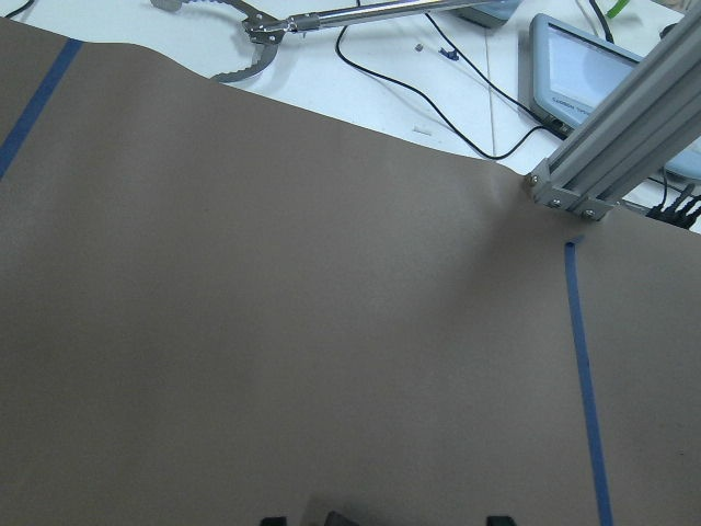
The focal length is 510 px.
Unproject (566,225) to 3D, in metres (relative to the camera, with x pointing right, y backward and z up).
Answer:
(0.181, -0.427, 0.034)

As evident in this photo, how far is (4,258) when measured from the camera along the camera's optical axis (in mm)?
275

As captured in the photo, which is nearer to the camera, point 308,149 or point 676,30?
point 676,30

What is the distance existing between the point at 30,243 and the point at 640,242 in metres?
0.465

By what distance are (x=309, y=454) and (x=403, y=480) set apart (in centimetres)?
5.5

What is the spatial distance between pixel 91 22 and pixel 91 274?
1.193 ft

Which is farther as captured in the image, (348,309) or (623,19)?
(623,19)

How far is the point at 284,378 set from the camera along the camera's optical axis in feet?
0.954

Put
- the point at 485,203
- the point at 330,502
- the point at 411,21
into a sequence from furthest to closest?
the point at 411,21, the point at 485,203, the point at 330,502

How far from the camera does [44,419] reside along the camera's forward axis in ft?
0.802

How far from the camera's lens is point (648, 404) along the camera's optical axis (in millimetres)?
364

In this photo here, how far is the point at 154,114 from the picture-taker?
13.92 inches

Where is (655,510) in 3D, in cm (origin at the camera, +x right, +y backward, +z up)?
(19.5, -32.4, -15.6)

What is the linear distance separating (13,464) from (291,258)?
18.1cm

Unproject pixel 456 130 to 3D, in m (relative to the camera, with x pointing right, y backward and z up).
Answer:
(0.126, -0.610, 0.162)

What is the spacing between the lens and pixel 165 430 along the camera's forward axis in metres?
0.259

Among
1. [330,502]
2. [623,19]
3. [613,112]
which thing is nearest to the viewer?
[330,502]

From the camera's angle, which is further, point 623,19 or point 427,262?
point 623,19

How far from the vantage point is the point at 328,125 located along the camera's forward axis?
1.316 feet

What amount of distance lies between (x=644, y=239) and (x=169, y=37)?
511 millimetres

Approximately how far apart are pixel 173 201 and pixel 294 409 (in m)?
0.152

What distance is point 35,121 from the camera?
1.055 feet

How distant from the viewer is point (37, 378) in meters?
0.252
